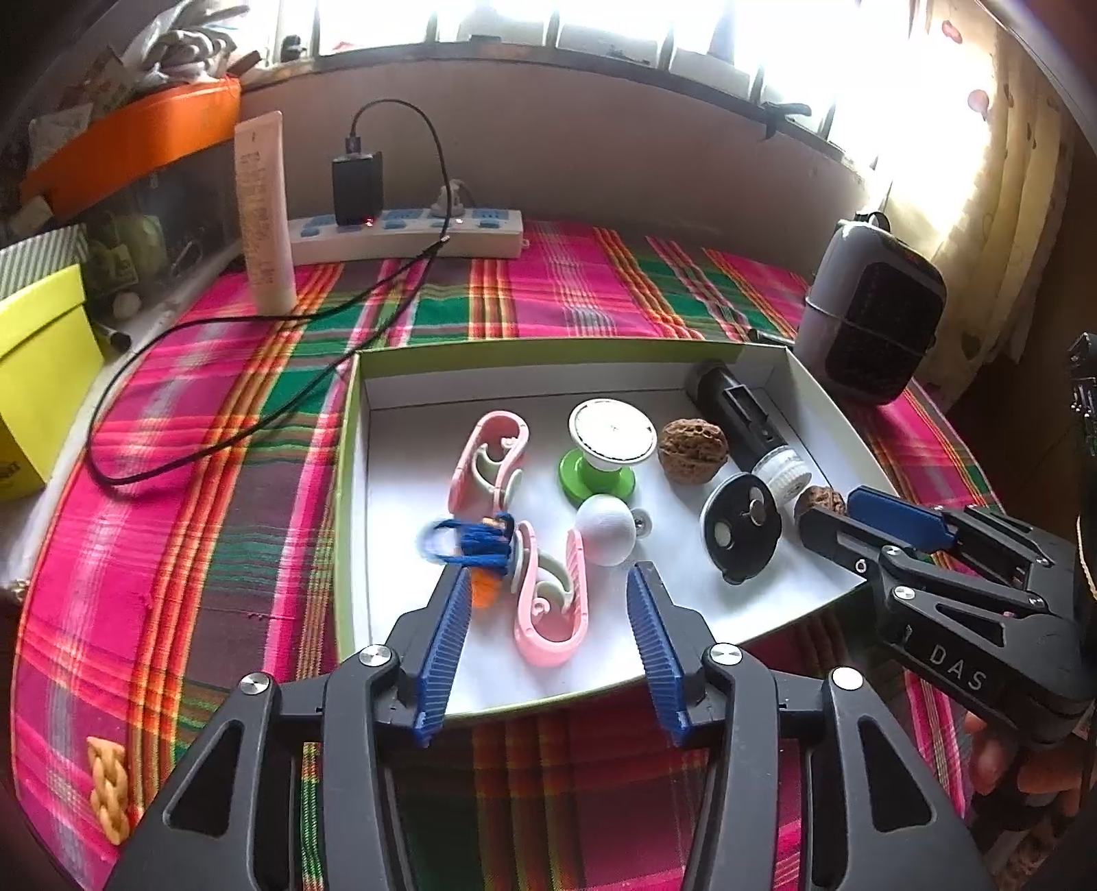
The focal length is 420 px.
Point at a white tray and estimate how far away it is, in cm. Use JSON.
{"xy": [409, 425], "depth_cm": 18.7}
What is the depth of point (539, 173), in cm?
41.3
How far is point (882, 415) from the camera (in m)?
0.27
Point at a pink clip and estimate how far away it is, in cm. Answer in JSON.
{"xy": [500, 434], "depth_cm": 17.2}
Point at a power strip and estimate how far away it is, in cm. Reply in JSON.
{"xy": [485, 230], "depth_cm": 31.3}
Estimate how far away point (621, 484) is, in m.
0.17
